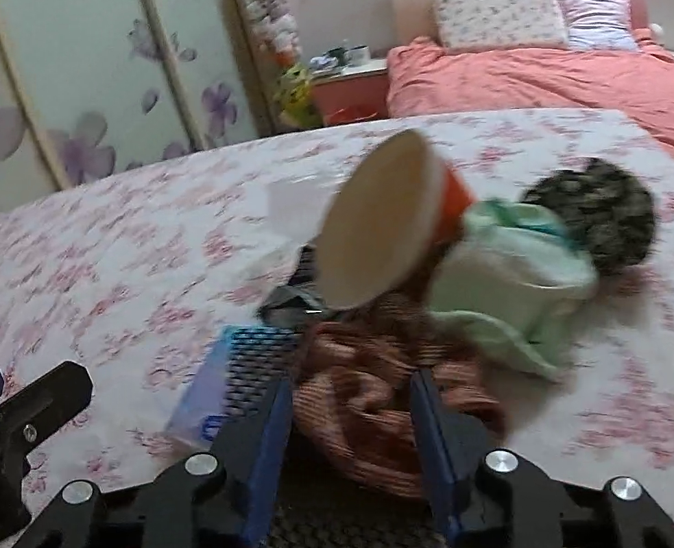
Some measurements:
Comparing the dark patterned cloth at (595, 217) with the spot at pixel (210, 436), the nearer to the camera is the spot at pixel (210, 436).
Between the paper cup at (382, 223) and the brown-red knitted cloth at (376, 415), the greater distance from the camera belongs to the paper cup.
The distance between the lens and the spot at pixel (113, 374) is 24.0 cm.
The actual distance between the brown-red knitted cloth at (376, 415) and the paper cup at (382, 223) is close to 8.1 cm.
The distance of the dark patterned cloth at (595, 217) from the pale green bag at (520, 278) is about 7.1 cm.
